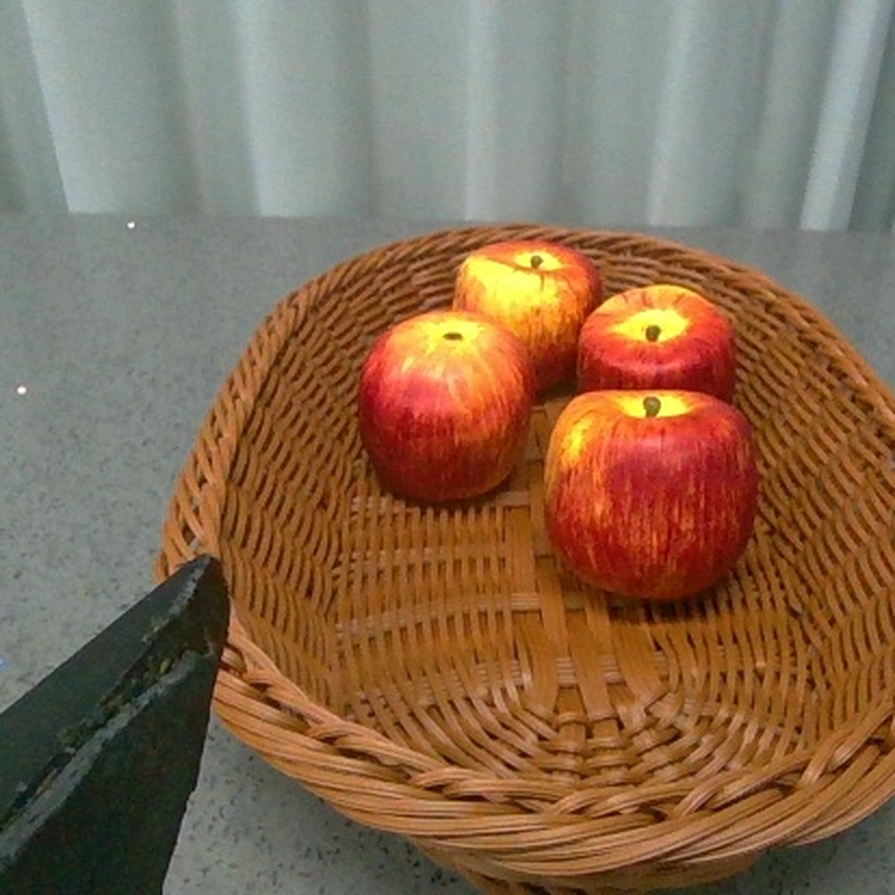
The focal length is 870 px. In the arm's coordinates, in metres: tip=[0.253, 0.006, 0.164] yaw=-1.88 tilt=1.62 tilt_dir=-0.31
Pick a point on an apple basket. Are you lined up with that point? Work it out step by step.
Apple basket: pixel (564, 737)
Going straight down, the gripper lands: below the picture
Offset right in the picture ≈ 0.013 m
Offset up in the picture ≈ 0.093 m
Picture right, in the arm's axes = (cos(yaw), sin(yaw)) = (cos(-1.88), sin(-1.88)) = (-0.304, -0.953)
Picture up, in the arm's axes = (-sin(yaw), cos(yaw)) = (0.953, -0.304)
Move = offset right × picture right + offset up × picture up = 0.013 × (-0.304, -0.953) + 0.093 × (0.953, -0.304) = (0.085, -0.041) m
New position = tip + move = (0.253, 0.006) + (0.085, -0.041) = (0.338, -0.035) m
Distance to move = √(0.085² + (-0.041)²) = 0.094 m
Lined up (within 0.02 m)? 0.094 ≥ 0.02, so no
